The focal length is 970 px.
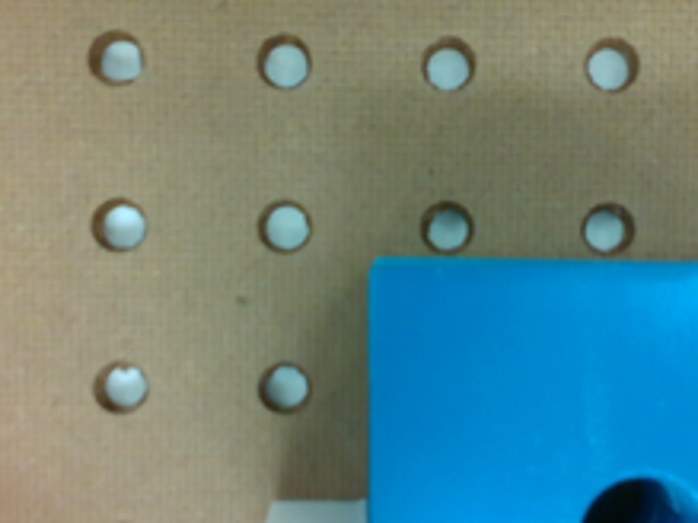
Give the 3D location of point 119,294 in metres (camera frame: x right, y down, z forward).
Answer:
(-0.034, 0.005, 0.146)

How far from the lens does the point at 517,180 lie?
0.145 metres

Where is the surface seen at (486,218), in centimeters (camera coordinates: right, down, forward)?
(2.0, -0.6, 14.5)

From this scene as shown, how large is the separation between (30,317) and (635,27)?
9.9 cm

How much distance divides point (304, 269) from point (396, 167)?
0.020 meters

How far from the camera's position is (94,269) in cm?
14.6

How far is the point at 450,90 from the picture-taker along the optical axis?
14.5cm

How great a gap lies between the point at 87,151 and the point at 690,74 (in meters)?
0.089

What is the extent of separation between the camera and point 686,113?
0.473ft

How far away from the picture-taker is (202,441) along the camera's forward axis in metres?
0.146

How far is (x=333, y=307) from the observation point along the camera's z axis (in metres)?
0.146

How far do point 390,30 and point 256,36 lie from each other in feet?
0.065

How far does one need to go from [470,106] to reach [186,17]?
1.72 inches

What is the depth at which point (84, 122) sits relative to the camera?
5.74 inches

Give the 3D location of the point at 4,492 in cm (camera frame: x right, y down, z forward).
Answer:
(-5.1, 3.4, 14.8)

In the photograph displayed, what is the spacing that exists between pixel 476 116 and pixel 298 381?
48 mm

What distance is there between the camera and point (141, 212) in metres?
0.146

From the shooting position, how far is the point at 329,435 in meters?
0.146
